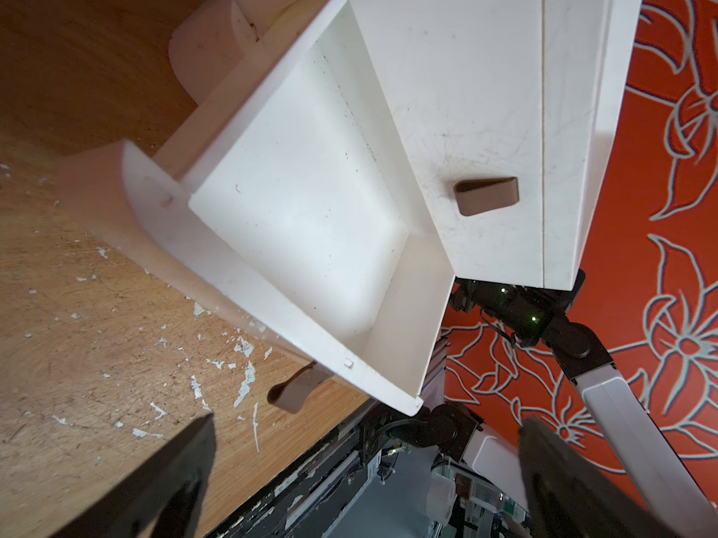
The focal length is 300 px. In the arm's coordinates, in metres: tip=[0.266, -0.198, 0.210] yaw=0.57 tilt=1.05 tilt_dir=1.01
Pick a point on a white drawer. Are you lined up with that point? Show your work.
White drawer: pixel (299, 224)
Going straight down, the gripper lands at: (115, 327)
Error right in the picture ≈ 0.082 m
Error up in the picture ≈ 0.064 m
Picture right, in the arm's axes = (cos(yaw), sin(yaw)) = (cos(0.57), sin(0.57)) = (0.842, 0.540)
Picture up, in the arm's axes = (-sin(yaw), cos(yaw)) = (-0.540, 0.842)
Move = error right × picture right + error up × picture up = 0.082 × (0.842, 0.540) + 0.064 × (-0.540, 0.842) = (0.034, 0.098) m
Target = tip + move = (0.266, -0.198) + (0.034, 0.098) = (0.300, -0.100) m
Length of the move = √(0.034² + 0.098²) = 0.104 m
Lined up (within 0.02 m)? 0.104 ≥ 0.02, so no
